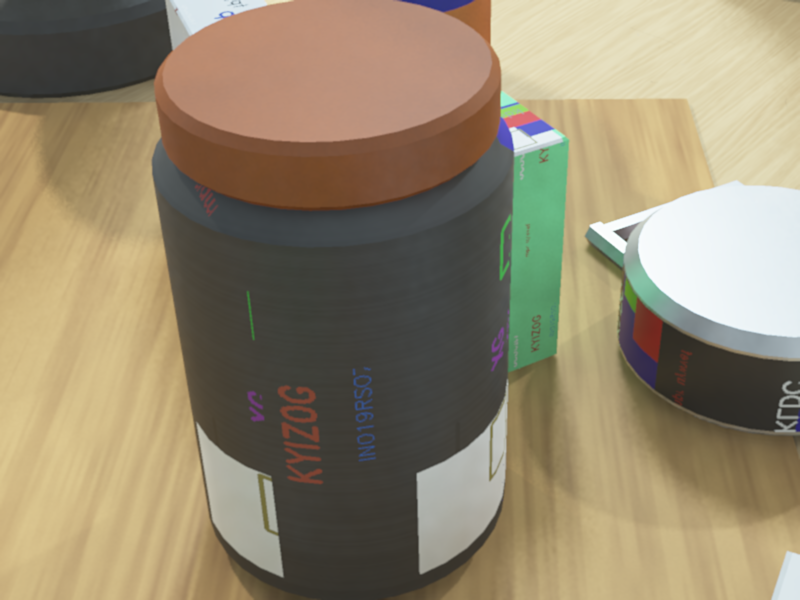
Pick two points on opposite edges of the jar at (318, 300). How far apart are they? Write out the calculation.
Real size ≈ 7.4 cm
Opposite edges: (173, 300), (509, 300)
Apparent size = 509 − 173 = 336 px
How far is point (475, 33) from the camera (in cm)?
26.9
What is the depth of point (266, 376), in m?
0.263
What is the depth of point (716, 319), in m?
0.338
